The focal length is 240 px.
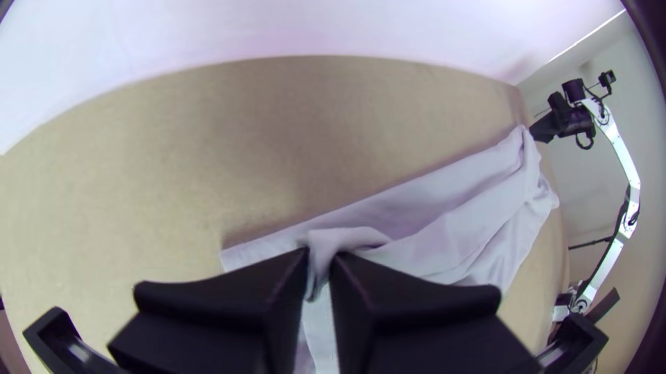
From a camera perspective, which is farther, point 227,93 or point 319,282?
point 227,93

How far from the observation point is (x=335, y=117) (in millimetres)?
209

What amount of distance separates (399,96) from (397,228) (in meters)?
0.157

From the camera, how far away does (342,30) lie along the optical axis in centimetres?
21.4

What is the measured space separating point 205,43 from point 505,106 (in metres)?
0.600

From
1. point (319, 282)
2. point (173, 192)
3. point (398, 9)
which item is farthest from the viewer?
point (398, 9)

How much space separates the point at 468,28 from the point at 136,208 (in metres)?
0.466

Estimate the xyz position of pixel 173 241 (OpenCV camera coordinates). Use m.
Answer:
(-0.097, 0.035, 0.137)

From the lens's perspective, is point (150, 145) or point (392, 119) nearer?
point (150, 145)

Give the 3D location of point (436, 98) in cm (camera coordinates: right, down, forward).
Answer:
(16.3, -12.6, 28.3)

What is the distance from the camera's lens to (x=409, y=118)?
0.247 metres

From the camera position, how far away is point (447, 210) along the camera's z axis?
20.9cm

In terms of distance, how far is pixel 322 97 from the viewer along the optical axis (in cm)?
21.0

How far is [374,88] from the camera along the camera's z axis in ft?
0.785

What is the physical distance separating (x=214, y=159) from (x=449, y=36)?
36.4cm

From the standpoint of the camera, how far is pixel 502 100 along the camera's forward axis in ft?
1.365

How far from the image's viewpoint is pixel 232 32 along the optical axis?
0.166 m

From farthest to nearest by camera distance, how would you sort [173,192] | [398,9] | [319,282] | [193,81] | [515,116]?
[515,116]
[398,9]
[193,81]
[173,192]
[319,282]

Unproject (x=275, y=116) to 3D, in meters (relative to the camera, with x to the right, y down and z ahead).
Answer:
(-0.034, -0.060, 0.188)

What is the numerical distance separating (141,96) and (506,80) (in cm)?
83.9

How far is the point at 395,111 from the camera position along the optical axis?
0.241 m

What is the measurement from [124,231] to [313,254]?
0.443ft

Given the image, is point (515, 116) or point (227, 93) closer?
point (227, 93)
